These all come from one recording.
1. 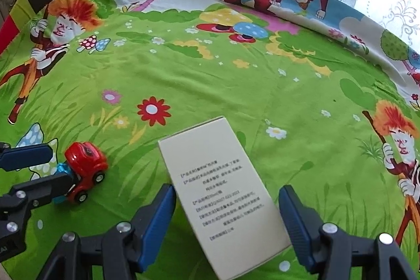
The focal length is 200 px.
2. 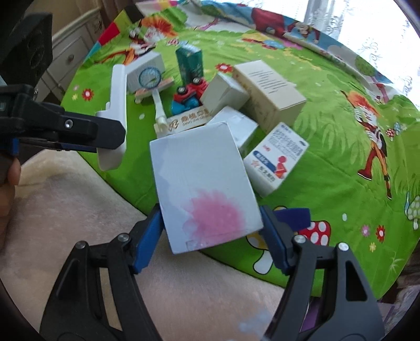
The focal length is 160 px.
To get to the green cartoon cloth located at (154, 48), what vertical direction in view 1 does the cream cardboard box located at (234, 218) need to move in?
Up.

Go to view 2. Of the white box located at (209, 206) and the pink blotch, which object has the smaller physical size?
The pink blotch.

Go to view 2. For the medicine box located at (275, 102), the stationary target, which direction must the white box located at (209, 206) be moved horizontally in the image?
Right.

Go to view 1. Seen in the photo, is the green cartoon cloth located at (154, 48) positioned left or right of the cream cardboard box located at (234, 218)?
Left.

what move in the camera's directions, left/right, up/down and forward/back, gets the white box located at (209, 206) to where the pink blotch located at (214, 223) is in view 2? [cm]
0.4 centimetres right / 1.1 centimetres down / 0.3 centimetres back.

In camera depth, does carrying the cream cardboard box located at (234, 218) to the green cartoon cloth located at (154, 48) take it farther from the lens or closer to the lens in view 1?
Farther.

